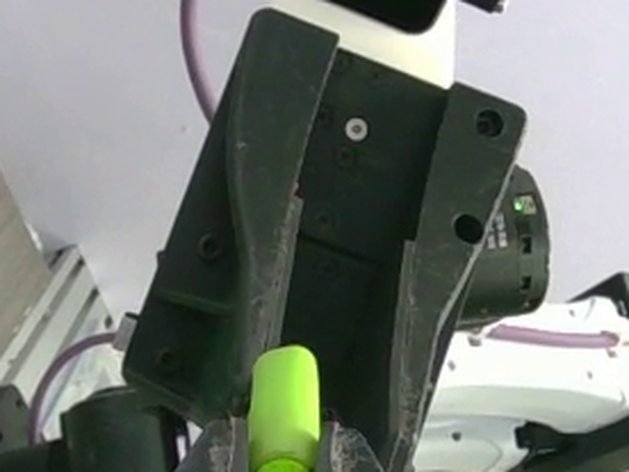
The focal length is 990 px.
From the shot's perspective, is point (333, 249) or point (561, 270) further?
point (561, 270)

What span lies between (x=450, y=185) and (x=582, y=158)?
0.578 m

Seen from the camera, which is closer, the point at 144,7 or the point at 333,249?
the point at 333,249

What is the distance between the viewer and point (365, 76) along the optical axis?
0.858 ft

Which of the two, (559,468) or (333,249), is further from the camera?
(559,468)

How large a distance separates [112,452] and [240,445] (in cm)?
41.4

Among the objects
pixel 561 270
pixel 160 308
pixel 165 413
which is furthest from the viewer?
pixel 561 270

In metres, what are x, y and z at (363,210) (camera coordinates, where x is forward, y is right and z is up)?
(0.256, 0.012, 0.006)

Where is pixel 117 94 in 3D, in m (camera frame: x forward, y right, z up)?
(0.787, -0.156, 0.110)

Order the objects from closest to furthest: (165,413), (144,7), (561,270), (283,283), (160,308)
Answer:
(283,283)
(160,308)
(165,413)
(144,7)
(561,270)

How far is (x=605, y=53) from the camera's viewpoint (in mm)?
754

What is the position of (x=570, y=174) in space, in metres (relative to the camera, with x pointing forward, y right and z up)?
(0.795, 0.203, 0.047)

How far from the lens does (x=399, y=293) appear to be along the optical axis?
0.210 metres

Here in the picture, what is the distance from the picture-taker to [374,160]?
0.259m

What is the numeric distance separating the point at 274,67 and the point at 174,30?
0.542 m

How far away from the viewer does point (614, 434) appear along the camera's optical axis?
526 mm

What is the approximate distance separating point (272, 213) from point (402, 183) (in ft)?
0.177

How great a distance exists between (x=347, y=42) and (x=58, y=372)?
0.522 meters

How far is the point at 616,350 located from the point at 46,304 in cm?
44.7

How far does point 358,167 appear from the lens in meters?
0.258

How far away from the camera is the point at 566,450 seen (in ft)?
1.802

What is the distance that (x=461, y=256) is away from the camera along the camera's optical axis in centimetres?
22.9

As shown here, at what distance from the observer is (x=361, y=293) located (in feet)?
0.828
